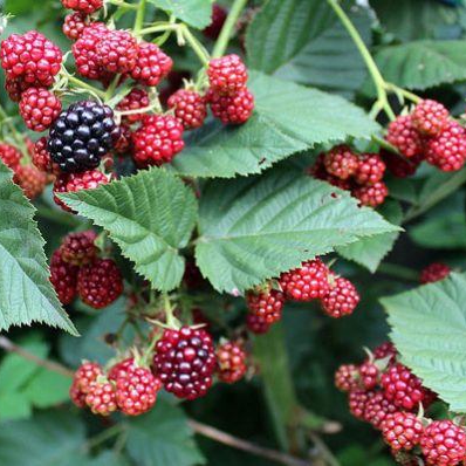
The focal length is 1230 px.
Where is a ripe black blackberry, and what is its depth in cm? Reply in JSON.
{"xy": [82, 136], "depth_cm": 34.5}
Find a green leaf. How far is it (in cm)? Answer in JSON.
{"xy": [271, 130], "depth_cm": 38.3}
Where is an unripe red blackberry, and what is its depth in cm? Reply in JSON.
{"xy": [185, 362], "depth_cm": 36.7}
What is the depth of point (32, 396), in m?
0.51
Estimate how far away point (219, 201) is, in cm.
39.7
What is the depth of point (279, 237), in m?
0.38
